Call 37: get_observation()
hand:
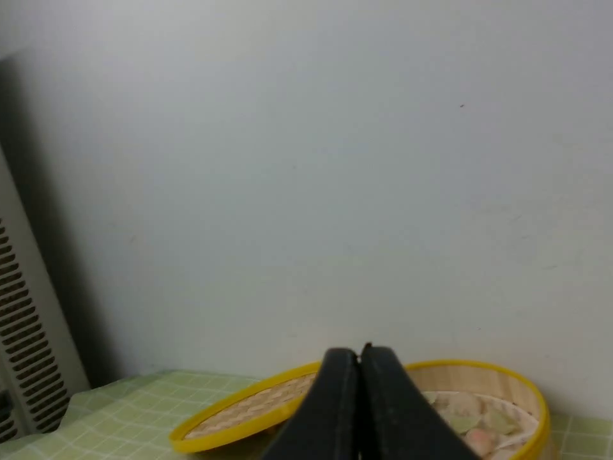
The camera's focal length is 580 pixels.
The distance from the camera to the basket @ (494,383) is 72 cm.
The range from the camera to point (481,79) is 64 cm.
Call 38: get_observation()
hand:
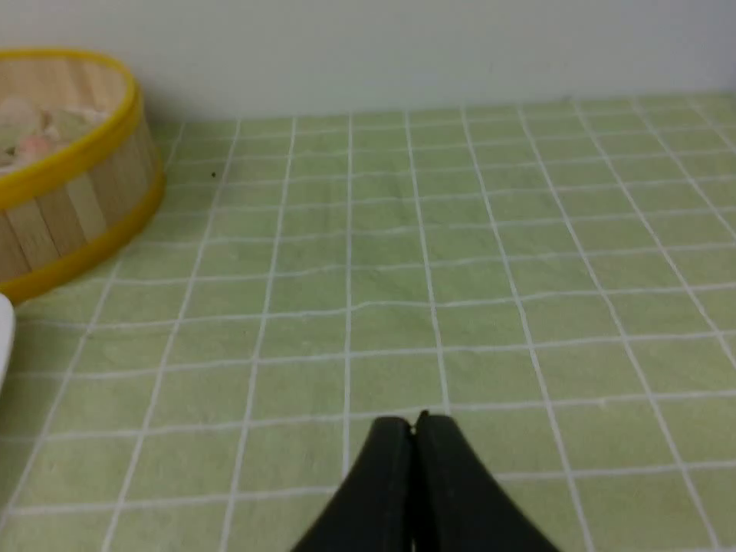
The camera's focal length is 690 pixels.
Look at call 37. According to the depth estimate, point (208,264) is 100 cm from the camera.
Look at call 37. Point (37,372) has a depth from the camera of 111 cm.
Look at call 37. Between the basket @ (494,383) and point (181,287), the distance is 58 cm.
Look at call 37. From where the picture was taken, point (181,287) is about 106 cm away.
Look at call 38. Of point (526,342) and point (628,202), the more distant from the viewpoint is point (628,202).
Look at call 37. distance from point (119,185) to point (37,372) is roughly 39 cm
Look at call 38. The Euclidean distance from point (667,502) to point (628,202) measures 24 cm.
